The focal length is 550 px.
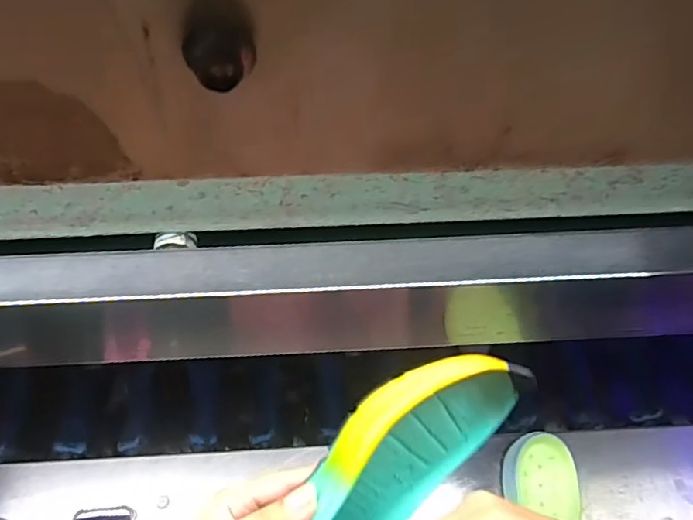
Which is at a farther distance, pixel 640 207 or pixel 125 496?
pixel 125 496

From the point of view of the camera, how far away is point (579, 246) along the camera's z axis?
1.368ft

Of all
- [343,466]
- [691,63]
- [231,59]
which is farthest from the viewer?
[691,63]

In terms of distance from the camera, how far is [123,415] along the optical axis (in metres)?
0.813

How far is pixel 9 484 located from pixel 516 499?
0.679 metres

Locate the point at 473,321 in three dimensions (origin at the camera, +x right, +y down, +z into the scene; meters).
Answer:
(0.196, 0.101, 0.864)

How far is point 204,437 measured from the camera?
775 millimetres

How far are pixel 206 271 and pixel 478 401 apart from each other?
0.199 m

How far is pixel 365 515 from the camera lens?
0.286 m

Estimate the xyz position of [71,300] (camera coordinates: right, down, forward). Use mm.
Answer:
(-187, 29, 359)

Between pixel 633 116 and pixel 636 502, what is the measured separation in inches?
21.87

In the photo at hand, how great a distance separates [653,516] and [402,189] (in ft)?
1.924

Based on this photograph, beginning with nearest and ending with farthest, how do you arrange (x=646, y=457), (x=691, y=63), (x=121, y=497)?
(x=691, y=63) → (x=121, y=497) → (x=646, y=457)

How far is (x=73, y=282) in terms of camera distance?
365 mm

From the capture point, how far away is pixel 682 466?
767 millimetres

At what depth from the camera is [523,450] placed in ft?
2.356

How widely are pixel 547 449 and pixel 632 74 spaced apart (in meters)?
0.495

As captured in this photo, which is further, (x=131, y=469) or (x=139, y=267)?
(x=131, y=469)

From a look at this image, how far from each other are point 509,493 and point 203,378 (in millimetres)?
476

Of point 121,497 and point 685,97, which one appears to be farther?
point 121,497

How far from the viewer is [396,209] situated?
1.397 feet

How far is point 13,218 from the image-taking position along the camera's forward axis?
399mm

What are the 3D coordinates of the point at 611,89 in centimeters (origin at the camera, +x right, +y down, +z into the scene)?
(18.1, -11.4, 40.7)
